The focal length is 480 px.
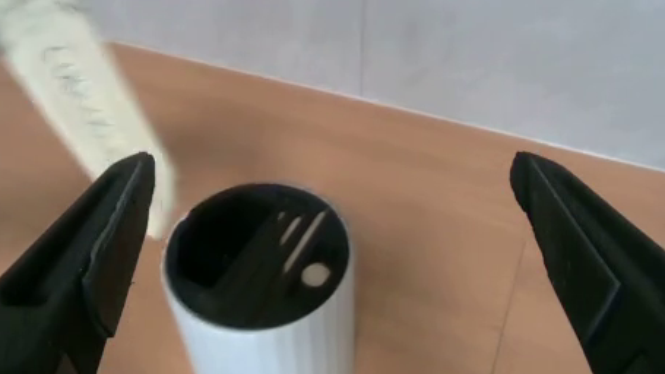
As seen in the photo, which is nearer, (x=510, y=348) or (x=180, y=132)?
(x=510, y=348)

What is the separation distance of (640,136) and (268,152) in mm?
544

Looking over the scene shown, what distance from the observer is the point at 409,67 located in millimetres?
769

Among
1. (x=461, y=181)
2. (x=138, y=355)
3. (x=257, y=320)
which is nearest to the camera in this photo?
(x=257, y=320)

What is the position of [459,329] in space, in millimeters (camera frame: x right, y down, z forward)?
(144, 162, 558)

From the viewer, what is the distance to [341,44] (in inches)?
31.40

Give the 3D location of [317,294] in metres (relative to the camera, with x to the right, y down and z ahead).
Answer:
(-0.011, 0.079, 0.353)

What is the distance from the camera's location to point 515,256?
0.636 meters

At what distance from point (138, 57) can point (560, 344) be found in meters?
0.931

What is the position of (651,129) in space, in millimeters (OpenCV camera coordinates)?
(430, -79, 672)

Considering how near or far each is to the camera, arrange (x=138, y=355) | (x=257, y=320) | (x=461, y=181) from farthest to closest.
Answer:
(x=461, y=181) > (x=138, y=355) > (x=257, y=320)

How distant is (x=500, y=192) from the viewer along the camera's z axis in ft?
2.309

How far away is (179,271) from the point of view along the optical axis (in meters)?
0.370

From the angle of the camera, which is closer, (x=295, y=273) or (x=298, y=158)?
(x=295, y=273)

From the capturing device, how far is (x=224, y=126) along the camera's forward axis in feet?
2.769

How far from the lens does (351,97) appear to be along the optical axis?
85.5cm

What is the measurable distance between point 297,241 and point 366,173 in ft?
1.231

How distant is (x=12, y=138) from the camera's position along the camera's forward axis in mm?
837

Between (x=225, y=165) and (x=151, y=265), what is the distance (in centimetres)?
25.1

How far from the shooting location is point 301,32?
0.816m

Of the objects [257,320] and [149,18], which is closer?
[257,320]

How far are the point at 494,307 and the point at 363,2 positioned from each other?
47.5cm
